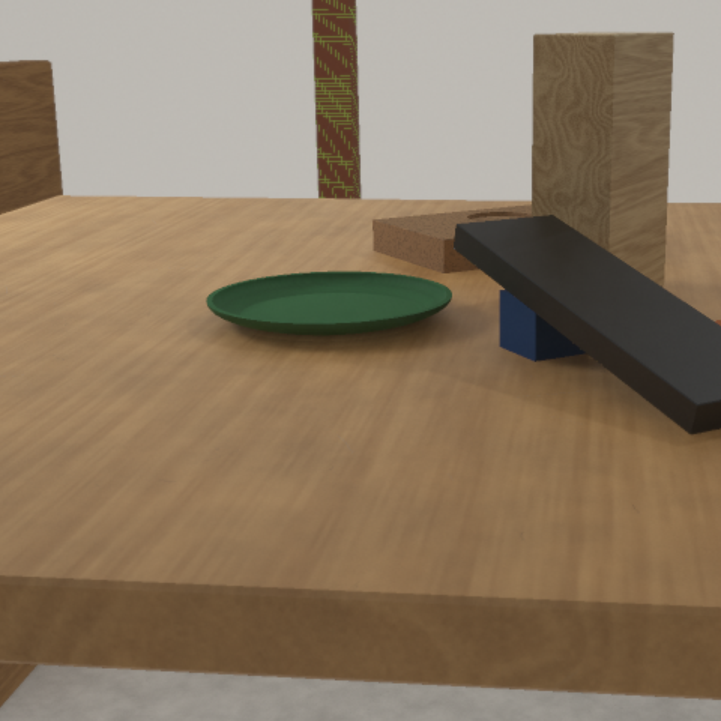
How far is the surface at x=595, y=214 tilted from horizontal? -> 90°.
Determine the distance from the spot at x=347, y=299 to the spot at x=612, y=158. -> 17.9 centimetres.
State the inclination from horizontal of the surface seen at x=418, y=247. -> 90°.
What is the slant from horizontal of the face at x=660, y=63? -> 90°.
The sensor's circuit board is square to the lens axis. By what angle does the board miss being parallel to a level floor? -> 75°.
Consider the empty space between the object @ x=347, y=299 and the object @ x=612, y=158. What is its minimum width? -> 4.5 centimetres.
